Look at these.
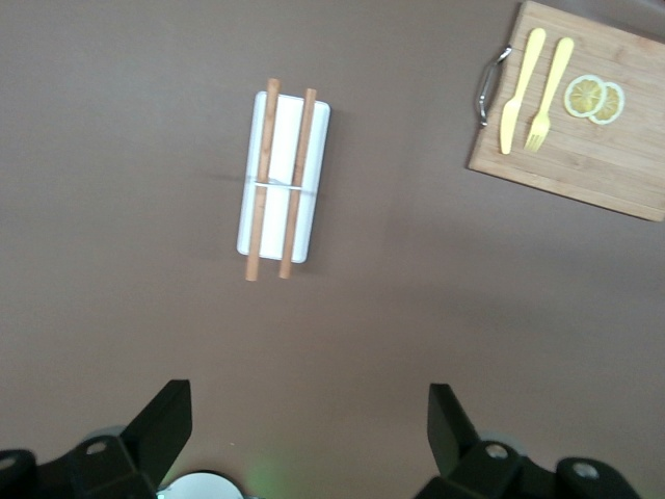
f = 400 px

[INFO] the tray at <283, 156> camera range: 20.3 in
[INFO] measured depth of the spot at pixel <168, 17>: 21.5 in
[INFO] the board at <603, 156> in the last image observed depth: 24.0 in
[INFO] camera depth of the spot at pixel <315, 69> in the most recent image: 22.5 in
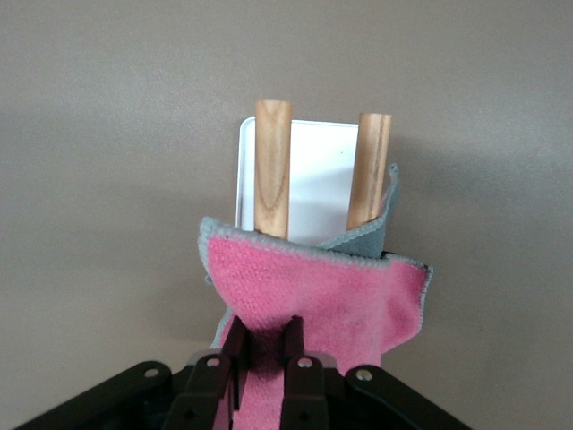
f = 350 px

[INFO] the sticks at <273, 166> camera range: 5.3 in
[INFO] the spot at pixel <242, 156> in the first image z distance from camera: 23.4 in
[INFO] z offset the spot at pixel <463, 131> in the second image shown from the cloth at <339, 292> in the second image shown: 4.0 in
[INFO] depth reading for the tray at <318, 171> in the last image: 10.3 in
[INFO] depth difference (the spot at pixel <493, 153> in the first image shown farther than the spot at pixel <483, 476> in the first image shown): 20.0 in
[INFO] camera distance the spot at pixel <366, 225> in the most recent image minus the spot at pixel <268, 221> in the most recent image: 1.0 in
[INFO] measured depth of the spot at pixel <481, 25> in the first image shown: 22.5 in
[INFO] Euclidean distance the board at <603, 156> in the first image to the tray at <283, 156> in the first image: 19.2 in
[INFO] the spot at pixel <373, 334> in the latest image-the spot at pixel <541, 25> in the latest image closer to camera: The spot at pixel <373, 334> in the latest image
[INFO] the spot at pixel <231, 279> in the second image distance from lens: 5.3 in
